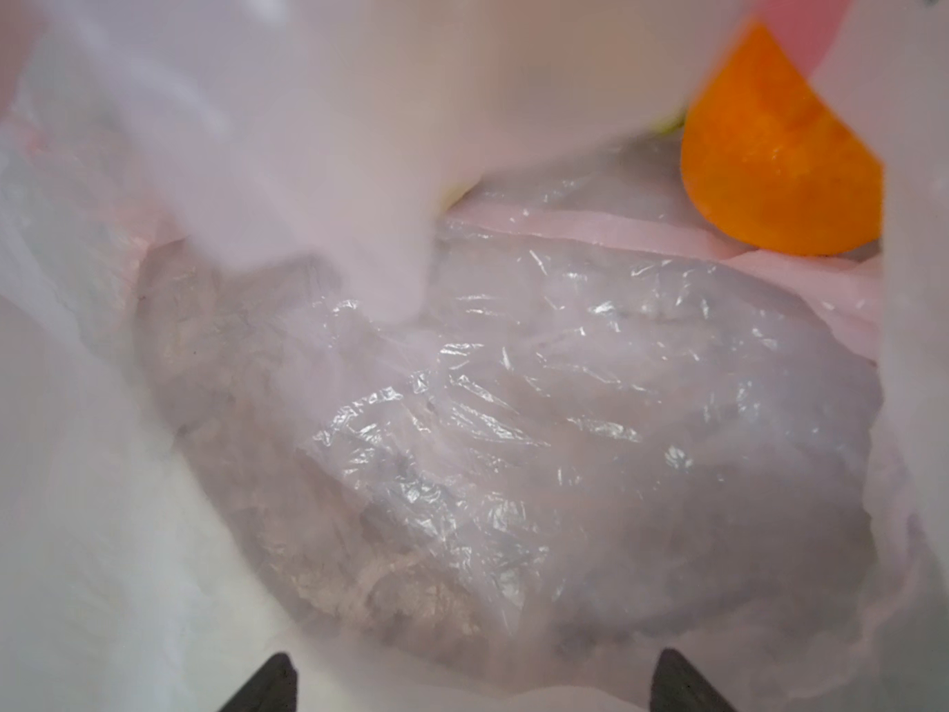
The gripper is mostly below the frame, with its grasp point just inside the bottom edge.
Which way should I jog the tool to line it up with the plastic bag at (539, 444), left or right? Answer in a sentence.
Relative to my fingers, the plastic bag is on my right.

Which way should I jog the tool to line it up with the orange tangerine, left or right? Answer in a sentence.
Relative to my fingers, the orange tangerine is on my right.

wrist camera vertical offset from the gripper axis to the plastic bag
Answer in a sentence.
To line the gripper up with the plastic bag in its own frame, it must move 1.1 cm up.

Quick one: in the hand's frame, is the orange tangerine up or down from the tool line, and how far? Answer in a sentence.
According to the wrist camera, the orange tangerine sits relative to the claw's center line at 8.9 cm up.

